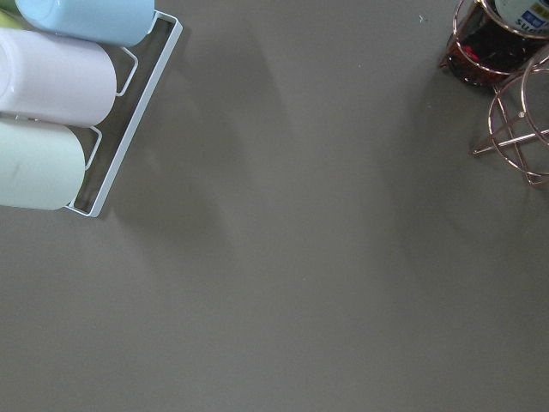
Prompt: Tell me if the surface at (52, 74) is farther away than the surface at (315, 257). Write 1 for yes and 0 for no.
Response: 0

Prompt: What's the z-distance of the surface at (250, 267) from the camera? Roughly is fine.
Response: The depth is 395 millimeters.

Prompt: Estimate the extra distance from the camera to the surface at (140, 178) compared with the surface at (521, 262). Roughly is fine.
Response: About 64 millimeters.

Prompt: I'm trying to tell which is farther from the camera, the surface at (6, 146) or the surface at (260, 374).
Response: That would be the surface at (260, 374).

